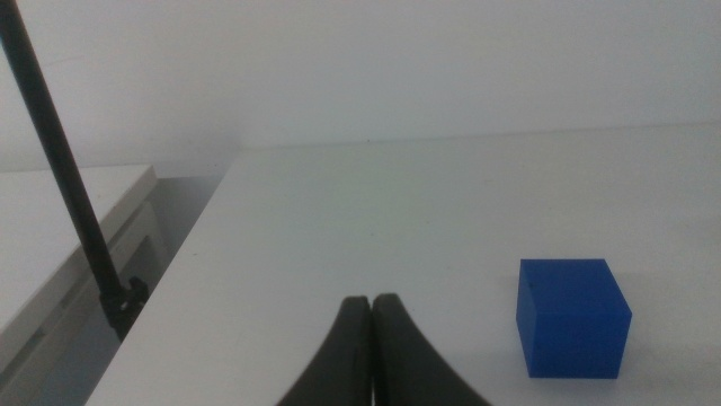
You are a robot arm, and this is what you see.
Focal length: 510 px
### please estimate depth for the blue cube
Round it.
28 centimetres

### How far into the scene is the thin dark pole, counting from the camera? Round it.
41 centimetres

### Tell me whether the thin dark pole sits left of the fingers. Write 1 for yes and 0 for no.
1

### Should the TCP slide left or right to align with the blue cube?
right

